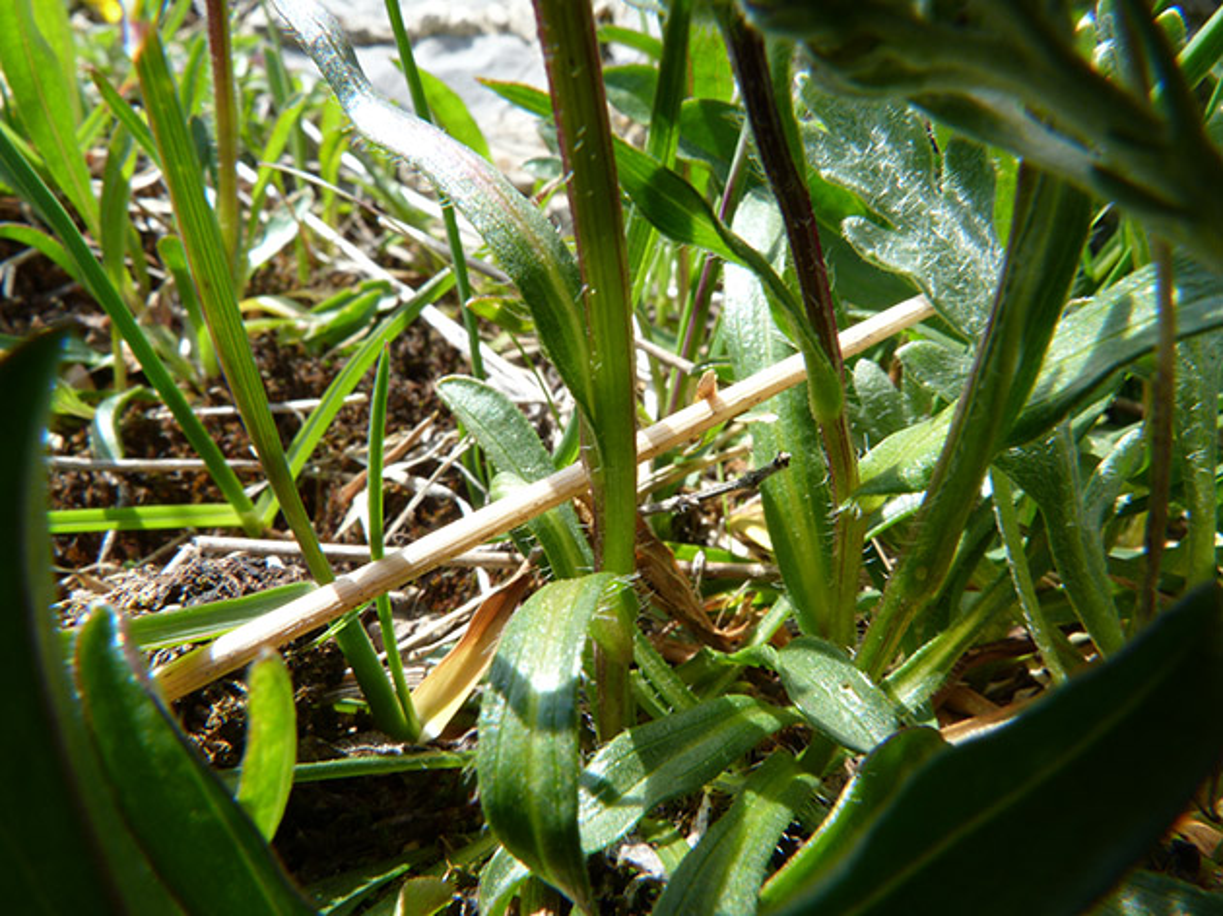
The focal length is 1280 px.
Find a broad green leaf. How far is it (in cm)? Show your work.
Location: (785, 433)
Opposite edges: (742, 204), (824, 635)
Size in the image = √((824 − 742)² + (635 − 204)²) = 439 px
Real size ≈ 7.6 cm
Depth = focal length × real size / size in the image = 1280 × 7.6 / 439 = 22.2 cm
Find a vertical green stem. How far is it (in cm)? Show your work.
Location: (1157, 437)
Opposite edges: (1146, 623), (1165, 243)
Size in the image = √((1165 − 1146)² + (623 − 243)²) = 380 px
Real size ≈ 4.6 cm
Depth = focal length × real size / size in the image = 1280 × 4.6 / 380 = 15.5 cm
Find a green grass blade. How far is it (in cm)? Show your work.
Location: (218, 288)
Opposite edges: (148, 28), (319, 579)
Size in the image = √((319 − 148)² + (579 − 28)²) = 577 px
Real size ≈ 9.1 cm
Depth = focal length × real size / size in the image = 1280 × 9.1 / 577 = 20.2 cm
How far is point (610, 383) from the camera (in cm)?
18.1
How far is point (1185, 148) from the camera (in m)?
0.125
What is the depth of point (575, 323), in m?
0.182
